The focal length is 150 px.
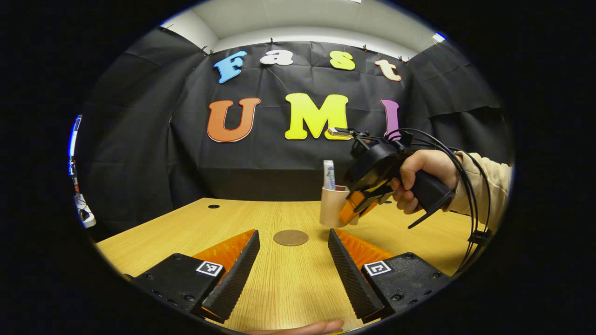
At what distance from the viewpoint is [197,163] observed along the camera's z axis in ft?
2.097

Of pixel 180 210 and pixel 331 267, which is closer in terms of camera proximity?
pixel 331 267

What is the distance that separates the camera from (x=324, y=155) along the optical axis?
71.8 centimetres

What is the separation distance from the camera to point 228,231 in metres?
0.355

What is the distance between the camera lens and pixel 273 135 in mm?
703

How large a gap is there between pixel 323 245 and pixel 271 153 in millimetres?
522

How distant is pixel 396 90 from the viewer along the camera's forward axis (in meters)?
0.691

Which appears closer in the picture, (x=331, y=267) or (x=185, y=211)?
(x=331, y=267)

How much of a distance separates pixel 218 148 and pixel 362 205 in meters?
0.684

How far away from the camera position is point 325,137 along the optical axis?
72.3 cm

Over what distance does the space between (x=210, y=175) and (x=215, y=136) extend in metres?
0.223

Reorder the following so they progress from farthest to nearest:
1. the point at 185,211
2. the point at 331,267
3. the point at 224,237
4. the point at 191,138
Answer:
the point at 191,138 → the point at 185,211 → the point at 224,237 → the point at 331,267

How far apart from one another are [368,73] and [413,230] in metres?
1.072

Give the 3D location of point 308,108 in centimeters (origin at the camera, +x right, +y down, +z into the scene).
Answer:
(7.1, -36.4, 71.0)

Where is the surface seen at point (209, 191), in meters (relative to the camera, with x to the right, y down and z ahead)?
(-0.448, 0.126, 0.684)

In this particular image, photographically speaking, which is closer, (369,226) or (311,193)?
(369,226)

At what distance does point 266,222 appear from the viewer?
0.450 meters

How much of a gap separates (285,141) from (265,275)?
24.97 inches

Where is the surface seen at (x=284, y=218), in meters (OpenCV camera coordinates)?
(-0.036, 0.190, 0.492)

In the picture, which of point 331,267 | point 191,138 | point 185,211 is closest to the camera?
point 331,267

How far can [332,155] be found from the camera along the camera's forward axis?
722 mm

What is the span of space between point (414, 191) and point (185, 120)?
3.112ft

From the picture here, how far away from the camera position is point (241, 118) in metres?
0.684
